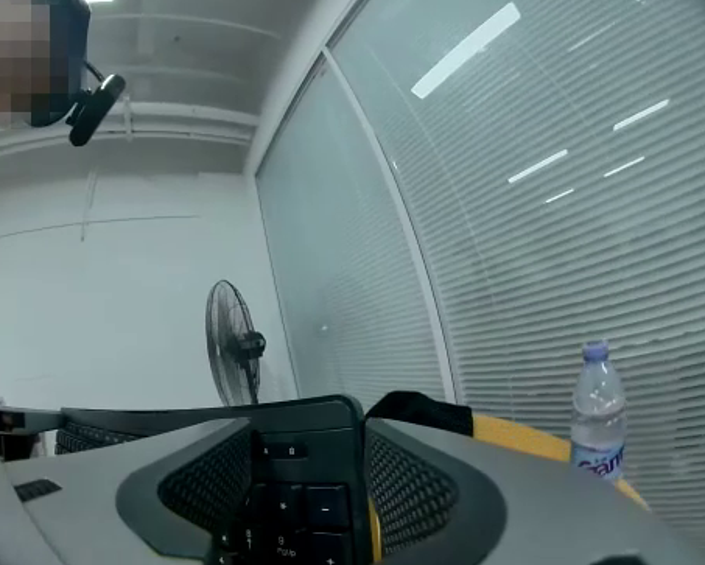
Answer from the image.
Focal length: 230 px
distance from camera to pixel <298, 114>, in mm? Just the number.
1137
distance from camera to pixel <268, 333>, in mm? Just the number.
1463
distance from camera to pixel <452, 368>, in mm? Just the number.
659
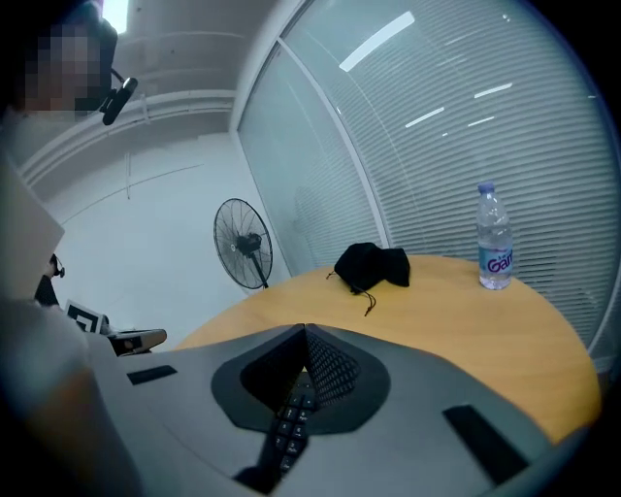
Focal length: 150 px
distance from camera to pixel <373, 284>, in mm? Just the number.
403
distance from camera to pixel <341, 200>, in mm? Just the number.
759
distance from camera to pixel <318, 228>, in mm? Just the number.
966
